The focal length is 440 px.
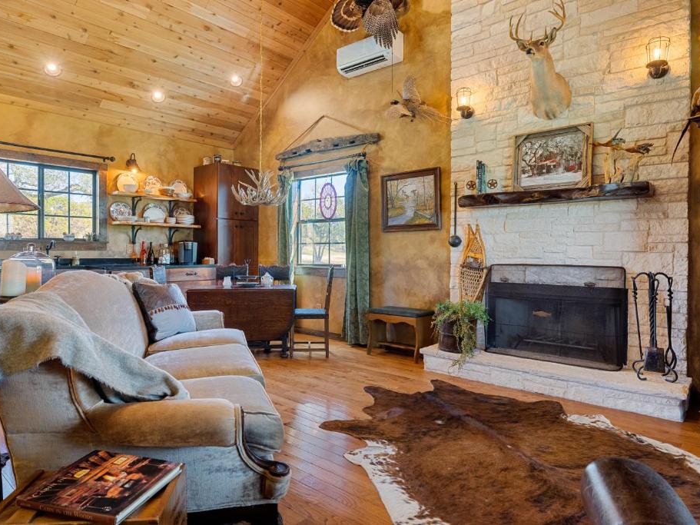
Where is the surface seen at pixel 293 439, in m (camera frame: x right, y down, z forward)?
(-0.32, 1.01, 2.50)

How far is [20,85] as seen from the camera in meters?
4.60

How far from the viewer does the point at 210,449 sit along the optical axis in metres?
1.38

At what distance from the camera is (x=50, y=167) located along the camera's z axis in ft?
16.5

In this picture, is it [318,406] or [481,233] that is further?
[481,233]

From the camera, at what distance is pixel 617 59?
336cm

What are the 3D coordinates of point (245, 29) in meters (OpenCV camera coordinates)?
(-1.21, -2.69, 5.08)

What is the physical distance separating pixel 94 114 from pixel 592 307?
18.7 ft

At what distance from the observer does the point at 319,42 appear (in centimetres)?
556

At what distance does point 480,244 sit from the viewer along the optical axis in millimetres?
4086

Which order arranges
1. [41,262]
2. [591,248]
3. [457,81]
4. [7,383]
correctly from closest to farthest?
[7,383]
[41,262]
[591,248]
[457,81]

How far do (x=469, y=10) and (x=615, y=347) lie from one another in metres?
3.22

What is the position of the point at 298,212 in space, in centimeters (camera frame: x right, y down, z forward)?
(-70, -68, 597)

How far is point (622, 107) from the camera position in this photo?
3.35m

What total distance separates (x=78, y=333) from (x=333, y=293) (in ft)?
14.1

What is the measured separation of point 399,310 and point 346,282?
2.88 ft

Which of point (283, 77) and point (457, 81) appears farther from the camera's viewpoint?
point (283, 77)

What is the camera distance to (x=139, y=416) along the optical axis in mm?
1261

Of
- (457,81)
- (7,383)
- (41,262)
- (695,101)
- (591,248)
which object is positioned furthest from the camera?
(457,81)

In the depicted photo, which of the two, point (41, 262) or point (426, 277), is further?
point (426, 277)

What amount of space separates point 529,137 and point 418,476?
9.70 feet

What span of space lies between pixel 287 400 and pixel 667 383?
258 cm

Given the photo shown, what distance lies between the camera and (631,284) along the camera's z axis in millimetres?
3300
